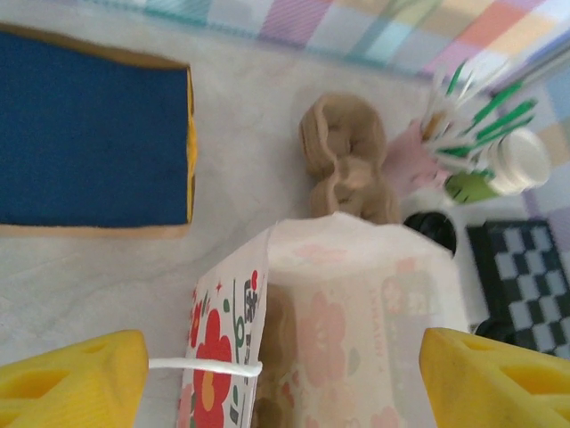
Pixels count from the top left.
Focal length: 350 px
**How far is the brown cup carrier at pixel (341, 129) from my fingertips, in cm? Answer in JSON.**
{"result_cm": 44.8}

